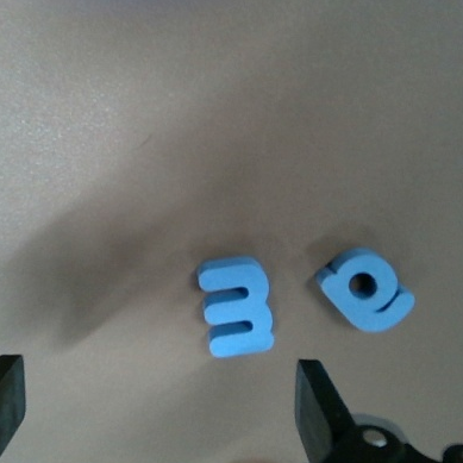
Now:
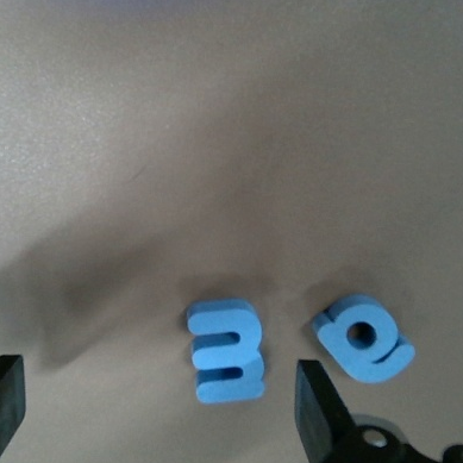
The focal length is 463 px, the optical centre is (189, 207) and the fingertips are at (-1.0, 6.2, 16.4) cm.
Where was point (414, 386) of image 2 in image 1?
[416, 335]
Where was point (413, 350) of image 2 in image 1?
[413, 299]
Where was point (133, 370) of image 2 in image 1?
[149, 330]
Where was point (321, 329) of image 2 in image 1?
[325, 281]
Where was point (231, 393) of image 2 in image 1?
[243, 346]
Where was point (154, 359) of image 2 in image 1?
[168, 317]
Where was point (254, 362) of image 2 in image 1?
[262, 315]
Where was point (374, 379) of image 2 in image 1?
[377, 327]
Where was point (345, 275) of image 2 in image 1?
[346, 230]
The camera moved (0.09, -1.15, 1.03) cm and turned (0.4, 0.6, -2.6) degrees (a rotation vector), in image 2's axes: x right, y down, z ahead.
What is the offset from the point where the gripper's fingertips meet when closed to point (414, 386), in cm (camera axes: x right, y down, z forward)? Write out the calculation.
Same point in image 1: (416, 335)
Lens distortion: small
With the camera's turn undone = (416, 335) rotated by (-0.4, -0.6, 2.6) degrees = (404, 348)
Shift in y = 348 − 386 = -38 px
Pixels from centre = 348 − 207 = 141 px
Depth = (focal length × move down − pixels from centre × move ahead) ÷ shift = (463 × (-1.15) − 141 × 1.03) ÷ (-38) = (-532.45 − 145.23) ÷ (-38) = -677.68 ÷ (-38) = 17.8 cm
Right of the camera ≈ 8.8 cm
Down from the camera ≈ 7.0 cm
From the fingertips = (right, down, depth) − fingertips = (8.8, 7.0, 17.8) − (-1.0, 6.2, 16.4) = (9.8, 0.8, 1.4) cm
Would the fingertips close on that exact spot? no
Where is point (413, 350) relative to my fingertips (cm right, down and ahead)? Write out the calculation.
Same point in image 1: (413, 299)
Lens distortion: small
With the camera's turn undone = (413, 299) rotated by (-0.4, -0.6, 2.6) degrees = (403, 312)
Shift in y = 312 − 350 = -38 px
Pixels from centre = 312 − 207 = 105 px
Depth = (focal length × move down − pixels from centre × move ahead) ÷ shift = (463 × (-1.15) − 105 × 1.03) ÷ (-38) = (-532.45 − 108.15) ÷ (-38) = -640.6 ÷ (-38) = 16.9 cm
Right of the camera = (x − centre x) × depth ÷ focal length = (413 − 189) × 16.9 ÷ 463 = 8.2 cm
Down from the camera = (y − centre y) × depth ÷ focal length = (350 − 207) × 16.9 ÷ 463 = 5.2 cm
From the fingertips = (right, down, depth) − fingertips = (8.2, 5.2, 16.9) − (-1.0, 6.2, 16.4) = (9.2, -1.0, 0.5) cm
Would the fingertips close on that exact spot? no
